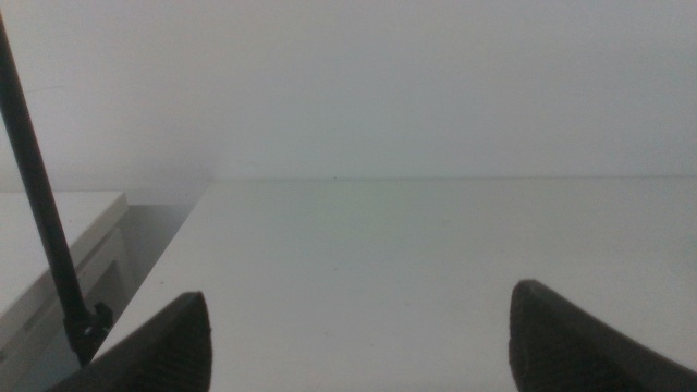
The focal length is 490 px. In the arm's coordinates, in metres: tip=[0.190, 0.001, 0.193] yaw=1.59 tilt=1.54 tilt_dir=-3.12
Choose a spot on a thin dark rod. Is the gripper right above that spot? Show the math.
Thin dark rod: at (44, 219)
Where the gripper would land: below the picture
Gap right in the picture ~ -0.282 m
Gap up in the picture ~ 0.311 m
Picture right, in the arm's axes = (cos(yaw), sin(yaw)) = (cos(1.59), sin(1.59)) = (-0.019, 1.000)
Picture up, in the arm's axes = (-sin(yaw), cos(yaw)) = (-1.000, -0.019)
Move = gap right * picture right + gap up * picture up = -0.282 * (-0.019, 1.000) + 0.311 * (-1.000, -0.019) = (-0.306, -0.288) m
Target = tip + move = (0.190, 0.001) + (-0.306, -0.288) = (-0.116, -0.287) m
Length of the move = sqrt((-0.306)**2 + (-0.288)**2) = 0.420 m
Lined up (within 0.02 m)? 0.420 >= 0.02, so no
